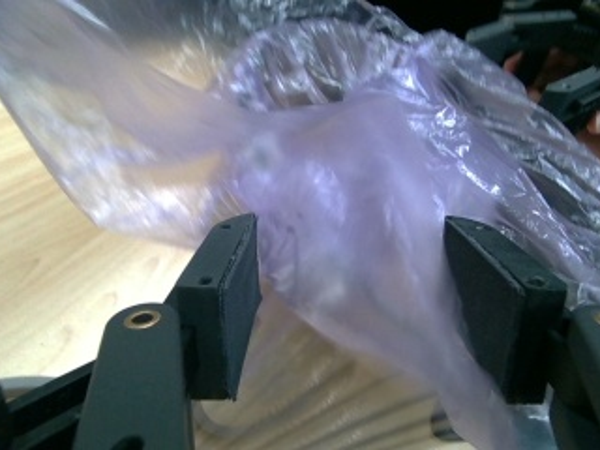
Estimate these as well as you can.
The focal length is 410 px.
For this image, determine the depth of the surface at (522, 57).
Close to 284 millimetres.
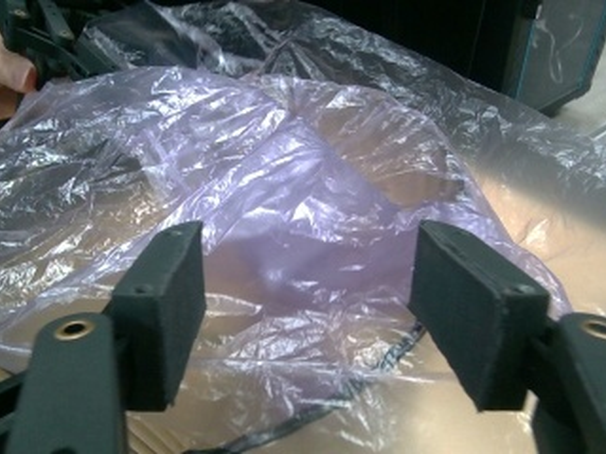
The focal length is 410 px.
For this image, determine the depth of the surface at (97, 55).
Close to 220 millimetres.
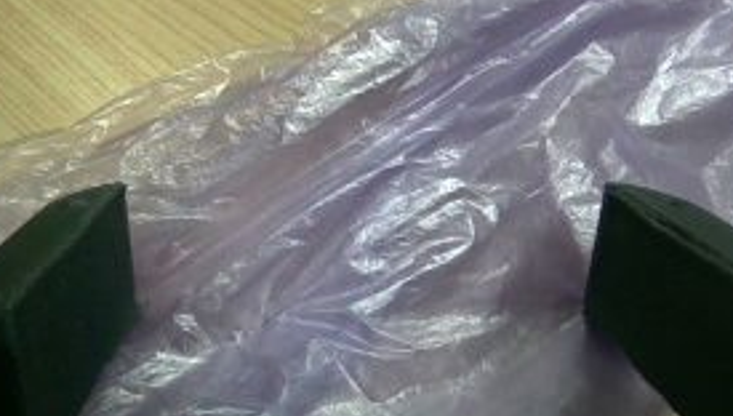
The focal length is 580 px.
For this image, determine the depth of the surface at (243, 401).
Close to 93 millimetres.
